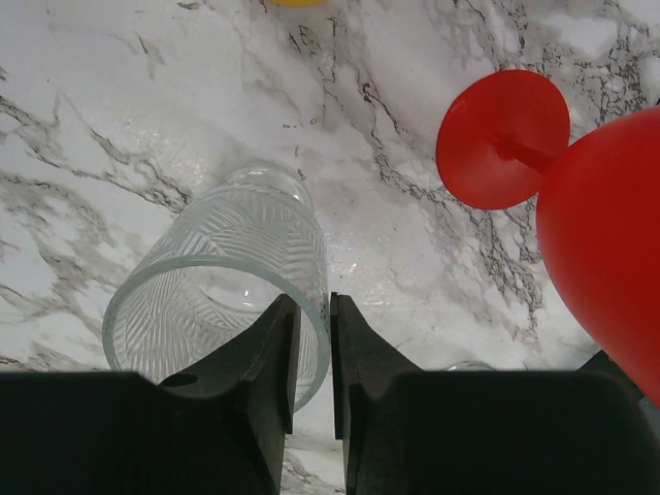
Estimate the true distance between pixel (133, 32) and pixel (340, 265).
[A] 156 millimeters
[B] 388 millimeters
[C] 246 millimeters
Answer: A
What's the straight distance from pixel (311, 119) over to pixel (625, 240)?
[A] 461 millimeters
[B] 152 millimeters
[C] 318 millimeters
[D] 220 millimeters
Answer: B
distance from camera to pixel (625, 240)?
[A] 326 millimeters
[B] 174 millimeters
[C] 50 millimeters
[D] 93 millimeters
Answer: D
